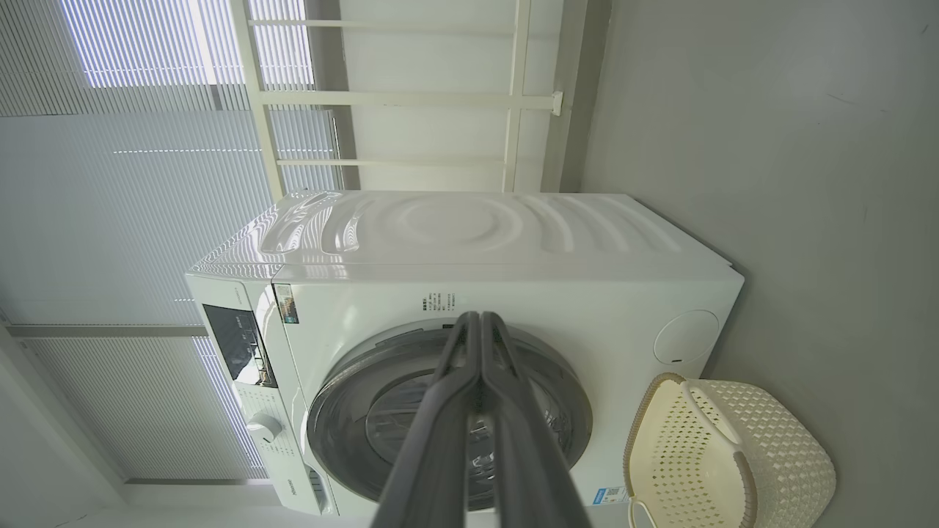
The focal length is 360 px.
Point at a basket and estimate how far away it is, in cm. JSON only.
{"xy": [689, 474], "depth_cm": 58.7}
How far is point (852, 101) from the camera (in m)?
0.370
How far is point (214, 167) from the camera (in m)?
1.278
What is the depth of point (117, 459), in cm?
196.1
